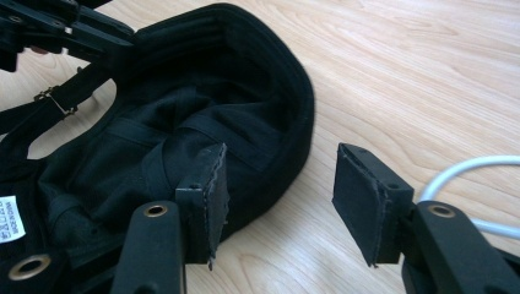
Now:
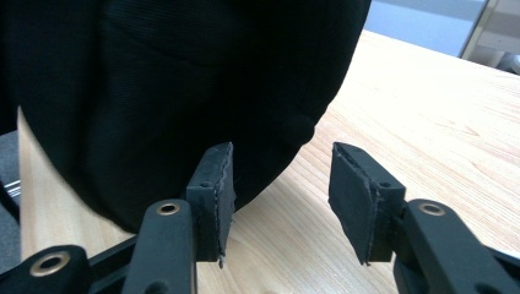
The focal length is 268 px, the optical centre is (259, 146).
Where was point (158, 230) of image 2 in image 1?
on the gripper
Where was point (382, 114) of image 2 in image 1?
[349, 30]
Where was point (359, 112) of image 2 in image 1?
[324, 31]
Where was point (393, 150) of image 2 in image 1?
[365, 68]
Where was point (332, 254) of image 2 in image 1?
[310, 198]
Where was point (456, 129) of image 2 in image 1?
[433, 31]
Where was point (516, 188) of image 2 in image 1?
[501, 85]
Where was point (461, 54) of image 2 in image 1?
out of view
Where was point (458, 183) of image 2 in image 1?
[439, 92]
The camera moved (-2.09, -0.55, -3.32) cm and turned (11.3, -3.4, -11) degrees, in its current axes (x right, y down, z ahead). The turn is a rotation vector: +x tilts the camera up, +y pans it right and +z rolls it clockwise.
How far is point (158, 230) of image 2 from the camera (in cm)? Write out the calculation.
Match in image 1: it moves with the camera, so can't triangulate
Depth by eye ≈ 6.0 cm
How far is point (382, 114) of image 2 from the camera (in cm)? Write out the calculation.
Match in image 1: (349, 30)
Lens distortion: small
With the camera's turn undone = (349, 30) rotated by (-11.3, 3.4, 11) degrees = (376, 106)
Disparity in y = 106 - 114 = -8 px, too small to triangulate
Depth by eye ≈ 31.7 cm
